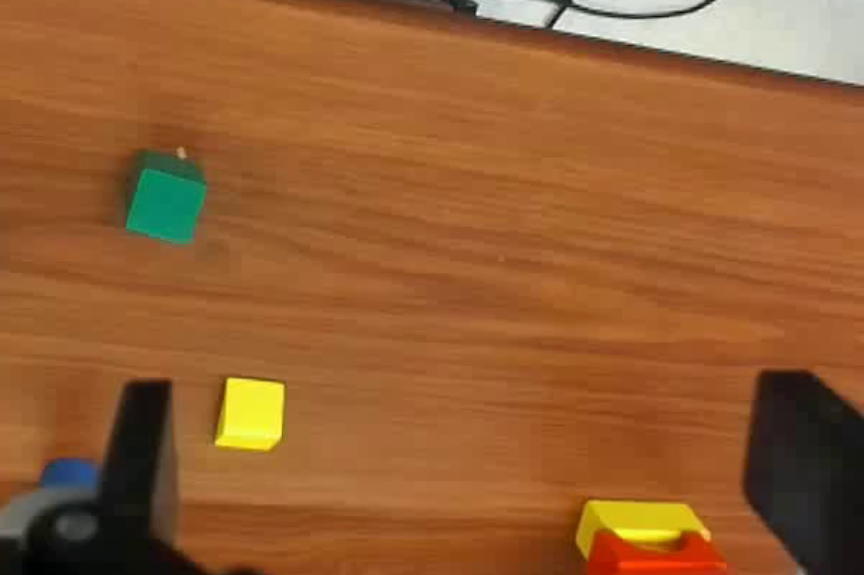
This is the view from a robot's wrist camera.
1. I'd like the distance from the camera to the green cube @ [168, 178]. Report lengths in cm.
roughly 45.3 cm
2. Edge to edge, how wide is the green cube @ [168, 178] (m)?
roughly 0.031 m
